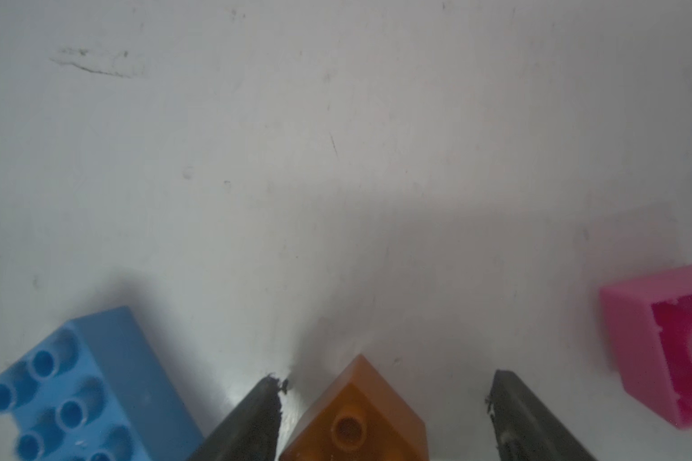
Align with the blue brick near x=87, y=393: left or right? Left.
